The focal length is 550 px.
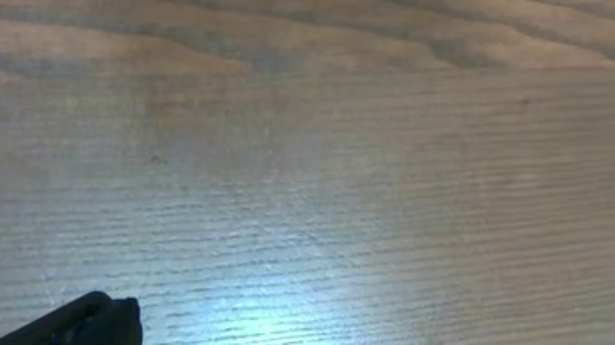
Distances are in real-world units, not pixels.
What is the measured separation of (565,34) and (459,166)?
8.5cm

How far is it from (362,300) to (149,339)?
0.088m

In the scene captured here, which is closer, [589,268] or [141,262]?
[141,262]

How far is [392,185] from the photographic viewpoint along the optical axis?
0.242 m

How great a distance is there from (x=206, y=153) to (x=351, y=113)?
0.203ft

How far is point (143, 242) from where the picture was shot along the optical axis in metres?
0.229

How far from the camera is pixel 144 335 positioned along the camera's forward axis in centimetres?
23.3

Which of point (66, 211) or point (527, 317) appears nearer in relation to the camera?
point (66, 211)

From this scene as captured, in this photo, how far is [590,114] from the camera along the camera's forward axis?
0.833ft

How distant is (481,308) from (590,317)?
64 millimetres

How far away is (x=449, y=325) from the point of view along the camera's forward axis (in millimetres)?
255

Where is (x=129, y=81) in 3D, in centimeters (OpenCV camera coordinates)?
(-6.8, -3.6, 22.1)

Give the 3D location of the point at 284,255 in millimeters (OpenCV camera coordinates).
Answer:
(-9, 35, 238)

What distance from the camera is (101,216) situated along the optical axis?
0.740ft

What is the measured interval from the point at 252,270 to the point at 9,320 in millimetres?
89

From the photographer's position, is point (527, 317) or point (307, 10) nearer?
point (307, 10)

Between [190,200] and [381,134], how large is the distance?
0.084m

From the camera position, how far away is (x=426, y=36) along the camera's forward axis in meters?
0.237

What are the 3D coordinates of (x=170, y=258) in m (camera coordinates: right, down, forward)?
(-0.054, 0.034, 0.231)

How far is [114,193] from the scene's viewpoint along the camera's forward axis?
22.5 cm

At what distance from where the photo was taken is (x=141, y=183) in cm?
22.6
